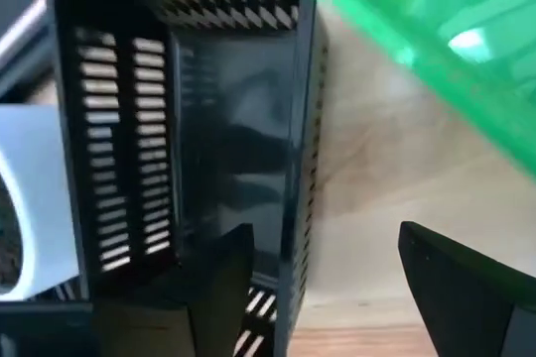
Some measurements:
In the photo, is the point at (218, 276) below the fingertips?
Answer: yes
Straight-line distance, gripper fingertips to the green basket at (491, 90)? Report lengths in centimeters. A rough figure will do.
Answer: 8
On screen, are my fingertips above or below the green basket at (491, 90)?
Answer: below
